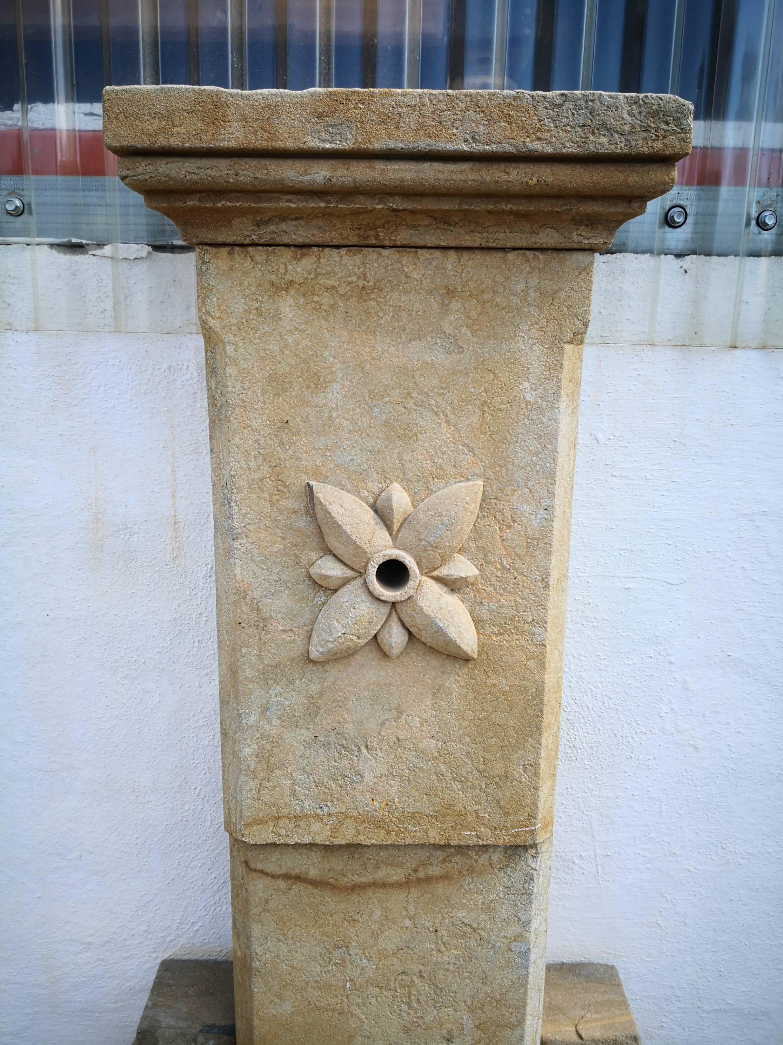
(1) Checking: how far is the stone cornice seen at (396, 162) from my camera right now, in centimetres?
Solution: 77.5 centimetres
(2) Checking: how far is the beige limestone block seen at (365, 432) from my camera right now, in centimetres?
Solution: 85.6 centimetres
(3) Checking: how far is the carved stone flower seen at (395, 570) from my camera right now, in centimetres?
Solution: 88.7 centimetres
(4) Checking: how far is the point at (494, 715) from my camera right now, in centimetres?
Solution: 89.5 centimetres
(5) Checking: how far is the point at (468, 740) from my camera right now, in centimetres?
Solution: 89.6 centimetres
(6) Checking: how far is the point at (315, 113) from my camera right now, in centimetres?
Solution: 76.4 centimetres
